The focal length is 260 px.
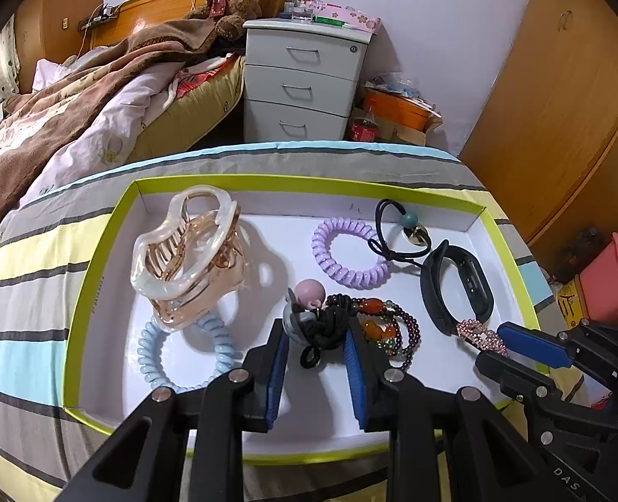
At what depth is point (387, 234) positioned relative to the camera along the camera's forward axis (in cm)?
18.5

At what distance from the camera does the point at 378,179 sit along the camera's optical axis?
22.5cm

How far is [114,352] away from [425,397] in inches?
5.97

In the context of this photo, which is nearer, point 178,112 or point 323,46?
point 178,112

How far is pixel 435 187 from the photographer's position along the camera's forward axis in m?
0.238

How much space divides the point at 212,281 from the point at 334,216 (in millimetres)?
101

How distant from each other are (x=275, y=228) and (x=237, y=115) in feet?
3.069

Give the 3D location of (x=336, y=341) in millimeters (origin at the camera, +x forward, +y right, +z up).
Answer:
(117, 13, -43)

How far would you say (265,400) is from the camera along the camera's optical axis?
2.75 inches

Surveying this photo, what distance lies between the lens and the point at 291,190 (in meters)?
0.166

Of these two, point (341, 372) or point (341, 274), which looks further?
point (341, 274)

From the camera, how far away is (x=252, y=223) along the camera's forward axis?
17.3 cm

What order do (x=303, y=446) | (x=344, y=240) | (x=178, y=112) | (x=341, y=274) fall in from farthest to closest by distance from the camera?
(x=178, y=112), (x=344, y=240), (x=341, y=274), (x=303, y=446)

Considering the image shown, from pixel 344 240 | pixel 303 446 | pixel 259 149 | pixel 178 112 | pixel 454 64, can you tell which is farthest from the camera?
pixel 454 64

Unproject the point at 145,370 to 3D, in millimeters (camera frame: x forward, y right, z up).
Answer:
(104, -85, -61)

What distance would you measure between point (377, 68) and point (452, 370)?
4.163ft

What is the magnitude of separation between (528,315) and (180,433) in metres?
0.208

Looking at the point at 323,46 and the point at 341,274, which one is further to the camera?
the point at 323,46

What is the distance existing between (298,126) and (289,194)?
808mm

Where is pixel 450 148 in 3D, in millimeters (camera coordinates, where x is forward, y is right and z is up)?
(1172, 764, 565)

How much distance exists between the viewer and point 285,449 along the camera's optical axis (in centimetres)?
9.5

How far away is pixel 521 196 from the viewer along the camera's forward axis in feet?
1.959

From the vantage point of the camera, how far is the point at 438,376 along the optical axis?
0.127 meters
